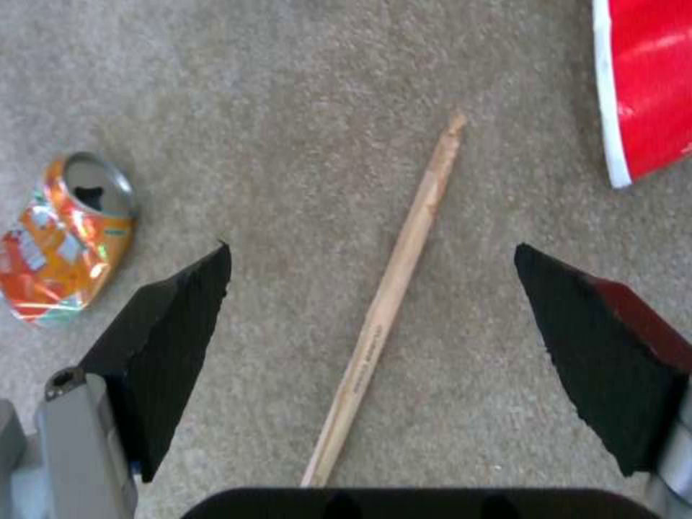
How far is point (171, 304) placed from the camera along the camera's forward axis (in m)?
0.09

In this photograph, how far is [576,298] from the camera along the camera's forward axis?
3.70 inches

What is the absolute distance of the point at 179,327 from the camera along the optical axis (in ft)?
0.30

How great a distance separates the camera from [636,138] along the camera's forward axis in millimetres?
149

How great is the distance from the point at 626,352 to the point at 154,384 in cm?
10.7

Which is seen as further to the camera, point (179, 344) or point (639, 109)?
point (639, 109)

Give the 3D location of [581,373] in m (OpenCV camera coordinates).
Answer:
(0.063, 0.023, 0.092)

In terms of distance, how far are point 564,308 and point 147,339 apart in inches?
4.30

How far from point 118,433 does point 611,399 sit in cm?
11.1

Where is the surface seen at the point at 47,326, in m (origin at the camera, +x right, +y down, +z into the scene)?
(-0.254, 0.044, 0.295)

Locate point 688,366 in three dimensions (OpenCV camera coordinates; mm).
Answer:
(68, 16, 69)

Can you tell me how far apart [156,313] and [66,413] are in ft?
0.08

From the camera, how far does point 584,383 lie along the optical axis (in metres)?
0.09

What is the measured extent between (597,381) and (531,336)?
10.6 centimetres

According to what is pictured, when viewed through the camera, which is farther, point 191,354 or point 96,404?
point 191,354

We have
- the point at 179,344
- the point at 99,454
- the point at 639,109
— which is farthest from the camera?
the point at 639,109

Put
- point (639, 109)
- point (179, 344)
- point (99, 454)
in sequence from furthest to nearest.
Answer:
1. point (639, 109)
2. point (179, 344)
3. point (99, 454)

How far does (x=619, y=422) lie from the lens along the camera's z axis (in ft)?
0.26

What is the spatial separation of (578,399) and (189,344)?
107mm

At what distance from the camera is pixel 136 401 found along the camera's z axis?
0.07 m

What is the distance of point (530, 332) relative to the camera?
0.19 metres

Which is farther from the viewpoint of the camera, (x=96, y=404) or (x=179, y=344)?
(x=179, y=344)

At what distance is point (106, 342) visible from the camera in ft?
0.26
